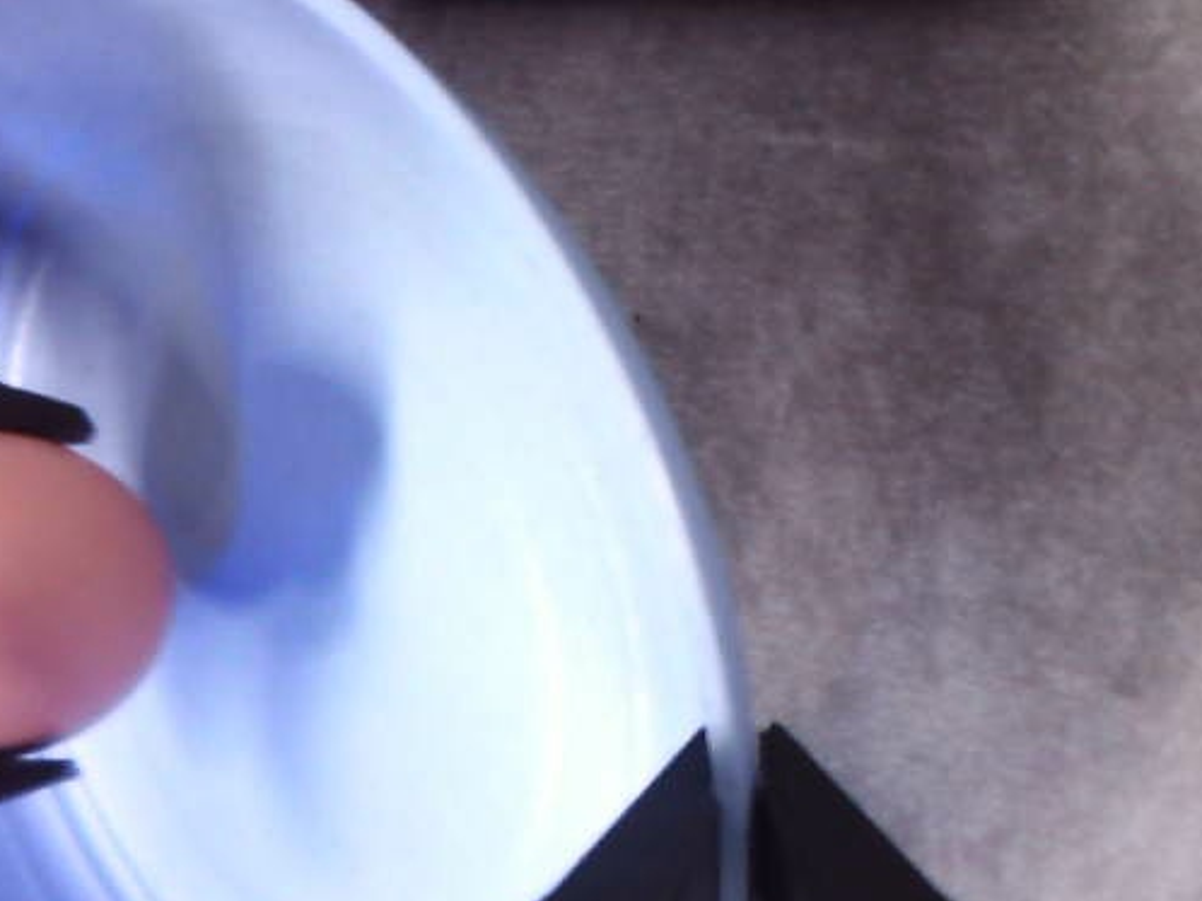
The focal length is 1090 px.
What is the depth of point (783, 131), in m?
0.189
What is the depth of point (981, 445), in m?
0.171
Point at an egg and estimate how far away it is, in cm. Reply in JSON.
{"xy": [59, 578], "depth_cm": 14.8}
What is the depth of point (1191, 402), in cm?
15.3
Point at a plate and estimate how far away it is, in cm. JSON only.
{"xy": [237, 233], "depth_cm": 15.9}
